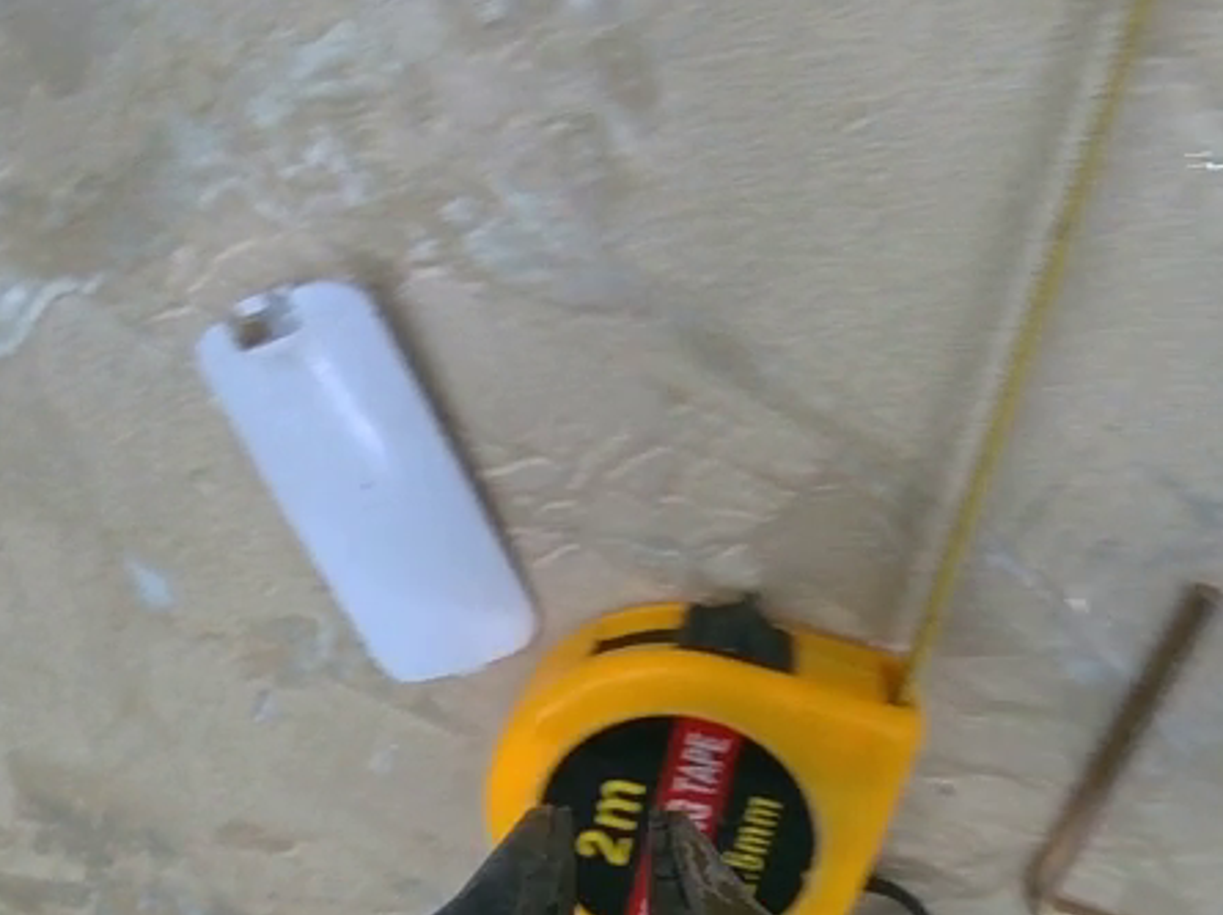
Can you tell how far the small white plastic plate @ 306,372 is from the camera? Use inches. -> 6.2 inches.
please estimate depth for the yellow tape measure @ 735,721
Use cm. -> 16.0 centimetres.
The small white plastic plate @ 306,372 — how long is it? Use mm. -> 61 millimetres.
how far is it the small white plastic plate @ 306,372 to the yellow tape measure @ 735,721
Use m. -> 0.073 metres.
